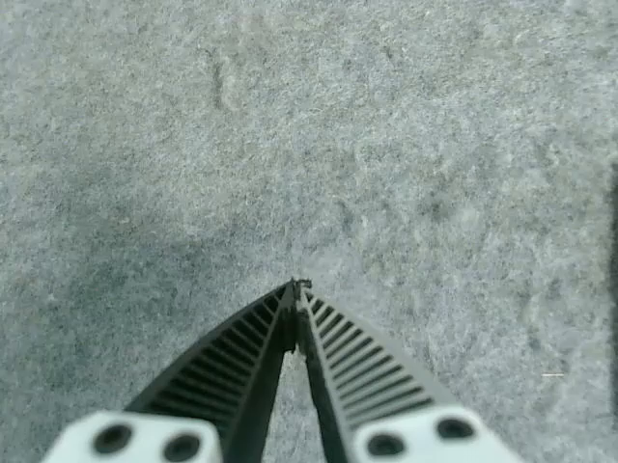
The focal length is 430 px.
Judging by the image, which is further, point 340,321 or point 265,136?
point 265,136

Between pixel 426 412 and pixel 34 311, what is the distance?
0.780 feet

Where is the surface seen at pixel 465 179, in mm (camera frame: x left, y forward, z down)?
(-79, 218, -26)

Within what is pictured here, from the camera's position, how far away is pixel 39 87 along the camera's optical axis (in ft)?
0.924

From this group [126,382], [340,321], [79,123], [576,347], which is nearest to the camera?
[340,321]

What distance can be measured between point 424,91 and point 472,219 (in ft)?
0.245

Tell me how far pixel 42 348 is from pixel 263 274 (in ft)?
0.416

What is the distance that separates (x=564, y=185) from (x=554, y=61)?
0.068 metres

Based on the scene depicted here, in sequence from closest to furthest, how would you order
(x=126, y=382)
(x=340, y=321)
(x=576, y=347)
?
(x=340, y=321) < (x=576, y=347) < (x=126, y=382)

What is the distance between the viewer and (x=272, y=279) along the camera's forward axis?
221 mm

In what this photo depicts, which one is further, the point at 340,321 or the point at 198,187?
the point at 198,187

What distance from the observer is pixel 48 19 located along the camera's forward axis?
29.5cm

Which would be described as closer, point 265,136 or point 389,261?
point 389,261

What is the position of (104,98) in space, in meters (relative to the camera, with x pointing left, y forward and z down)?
(0.125, 0.270, -0.082)

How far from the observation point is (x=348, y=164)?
0.757 ft

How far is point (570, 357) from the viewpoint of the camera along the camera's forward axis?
0.190 metres

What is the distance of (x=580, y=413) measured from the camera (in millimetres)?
183

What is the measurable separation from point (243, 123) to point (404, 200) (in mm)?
100

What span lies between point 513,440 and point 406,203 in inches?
4.51

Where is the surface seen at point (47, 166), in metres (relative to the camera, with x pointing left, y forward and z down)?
(0.157, 0.265, -0.039)

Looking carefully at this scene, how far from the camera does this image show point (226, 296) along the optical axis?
0.223m

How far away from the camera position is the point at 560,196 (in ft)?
0.684

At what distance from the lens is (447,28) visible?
0.791 ft
